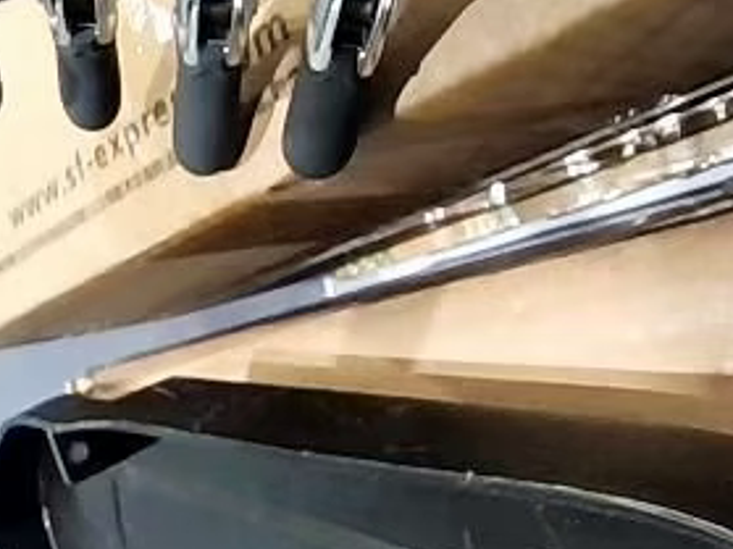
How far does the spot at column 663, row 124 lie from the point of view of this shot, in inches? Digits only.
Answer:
7.4
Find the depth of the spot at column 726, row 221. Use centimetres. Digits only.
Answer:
18.6
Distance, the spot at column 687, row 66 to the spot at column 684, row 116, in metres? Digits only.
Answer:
0.022
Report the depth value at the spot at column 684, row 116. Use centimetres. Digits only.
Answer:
18.7
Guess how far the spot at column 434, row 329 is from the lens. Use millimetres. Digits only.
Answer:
226
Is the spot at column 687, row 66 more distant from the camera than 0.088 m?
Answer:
Yes.
